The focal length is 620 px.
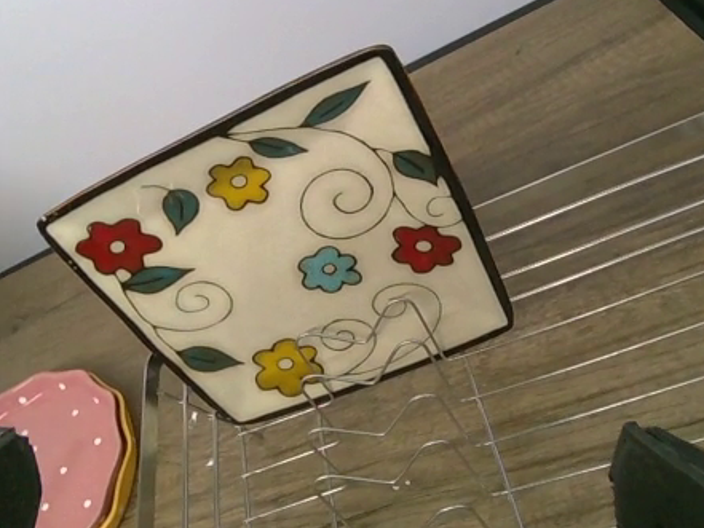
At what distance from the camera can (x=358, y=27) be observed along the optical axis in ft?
2.062

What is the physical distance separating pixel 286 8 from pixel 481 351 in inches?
15.27

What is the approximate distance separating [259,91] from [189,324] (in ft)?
1.168

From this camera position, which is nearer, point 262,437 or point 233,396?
point 233,396

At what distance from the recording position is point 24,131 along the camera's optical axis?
63.4 cm

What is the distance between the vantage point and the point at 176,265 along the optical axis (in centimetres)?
35.6

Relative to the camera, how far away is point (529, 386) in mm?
413

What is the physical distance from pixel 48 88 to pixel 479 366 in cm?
49.6

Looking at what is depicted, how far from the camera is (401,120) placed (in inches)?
12.27

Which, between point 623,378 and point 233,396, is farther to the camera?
point 233,396

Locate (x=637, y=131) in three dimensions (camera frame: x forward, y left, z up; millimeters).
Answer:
(486, -218, 102)

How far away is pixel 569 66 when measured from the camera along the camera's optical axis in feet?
1.807

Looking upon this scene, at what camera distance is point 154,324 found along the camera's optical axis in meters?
0.378

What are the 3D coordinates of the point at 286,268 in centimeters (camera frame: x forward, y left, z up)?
(36.6, 3.9, -0.3)

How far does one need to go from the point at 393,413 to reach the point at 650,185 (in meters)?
0.245

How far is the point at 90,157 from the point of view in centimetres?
67.5

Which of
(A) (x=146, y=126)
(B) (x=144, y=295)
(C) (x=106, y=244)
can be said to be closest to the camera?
(C) (x=106, y=244)

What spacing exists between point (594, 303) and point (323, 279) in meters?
0.187

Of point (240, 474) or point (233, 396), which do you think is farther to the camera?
point (240, 474)

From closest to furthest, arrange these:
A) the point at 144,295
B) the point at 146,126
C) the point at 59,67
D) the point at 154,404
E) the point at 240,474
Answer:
the point at 144,295
the point at 154,404
the point at 240,474
the point at 59,67
the point at 146,126

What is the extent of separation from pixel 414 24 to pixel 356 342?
38.9 cm

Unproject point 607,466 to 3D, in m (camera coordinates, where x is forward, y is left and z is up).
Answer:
(0.370, -0.146, -0.117)

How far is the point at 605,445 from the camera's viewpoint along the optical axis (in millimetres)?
377
